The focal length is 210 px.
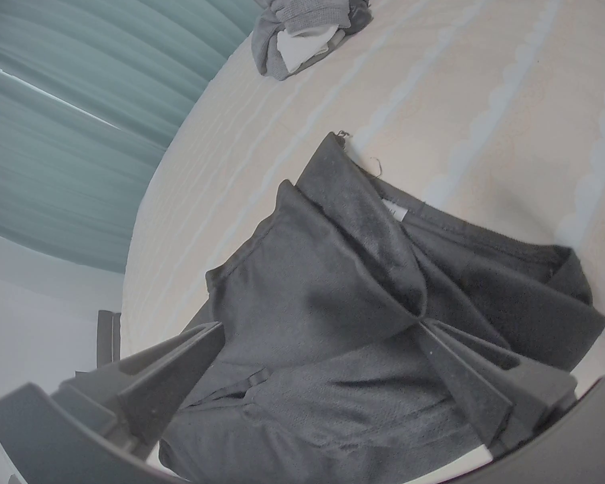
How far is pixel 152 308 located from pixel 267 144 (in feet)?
1.530

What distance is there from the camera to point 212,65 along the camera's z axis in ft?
3.142

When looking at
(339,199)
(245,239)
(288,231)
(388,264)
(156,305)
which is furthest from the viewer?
(156,305)

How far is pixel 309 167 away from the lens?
6.46 inches

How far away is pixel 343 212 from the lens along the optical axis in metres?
0.137

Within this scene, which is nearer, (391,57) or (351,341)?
(351,341)

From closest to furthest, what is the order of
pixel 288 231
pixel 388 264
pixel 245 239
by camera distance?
pixel 388 264
pixel 288 231
pixel 245 239

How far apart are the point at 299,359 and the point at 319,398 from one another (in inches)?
1.10

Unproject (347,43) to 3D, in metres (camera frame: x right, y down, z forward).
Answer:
(0.057, -0.259, 0.197)

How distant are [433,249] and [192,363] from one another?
0.122 metres

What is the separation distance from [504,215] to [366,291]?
0.087 m

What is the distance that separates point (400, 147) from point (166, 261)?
47.7cm

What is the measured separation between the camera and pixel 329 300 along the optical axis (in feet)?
0.420

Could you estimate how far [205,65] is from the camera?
3.103ft

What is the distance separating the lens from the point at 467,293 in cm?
8.1

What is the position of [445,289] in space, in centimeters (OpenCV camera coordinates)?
(6.9, 2.5, 8.7)

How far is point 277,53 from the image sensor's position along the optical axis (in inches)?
9.85

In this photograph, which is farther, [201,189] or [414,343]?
[201,189]

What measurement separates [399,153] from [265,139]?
18.4 cm

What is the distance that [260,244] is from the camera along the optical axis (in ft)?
0.644

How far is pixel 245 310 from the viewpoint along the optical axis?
7.21 inches

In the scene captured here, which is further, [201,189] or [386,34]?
[201,189]

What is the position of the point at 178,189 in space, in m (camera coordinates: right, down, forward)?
(-0.330, -0.132, 0.495)
